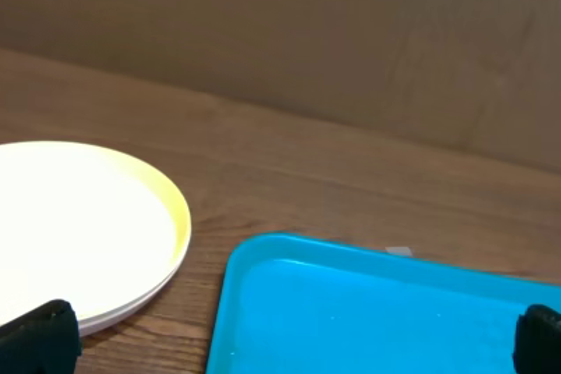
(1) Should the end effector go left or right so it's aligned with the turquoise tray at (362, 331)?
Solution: right
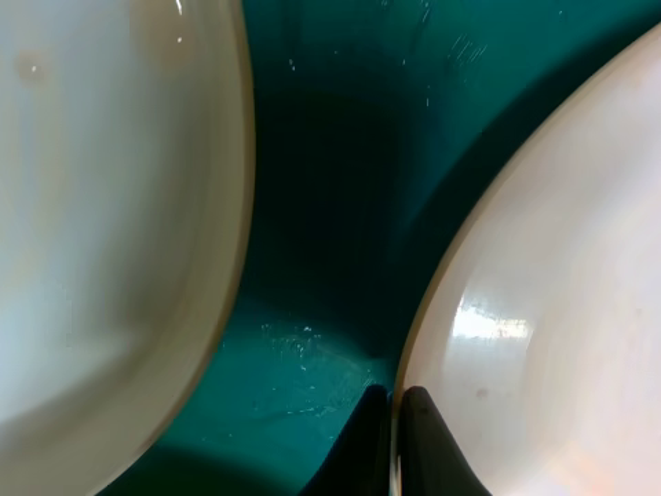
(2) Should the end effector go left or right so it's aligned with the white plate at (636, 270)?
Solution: right
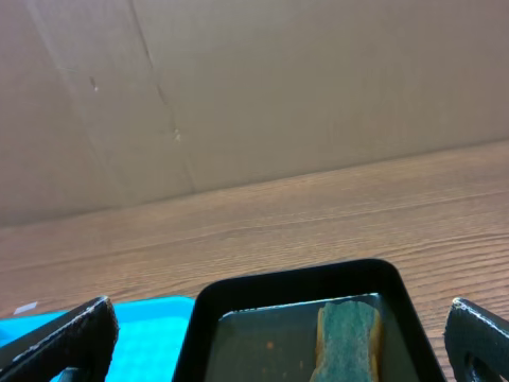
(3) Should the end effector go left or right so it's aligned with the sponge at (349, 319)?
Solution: right
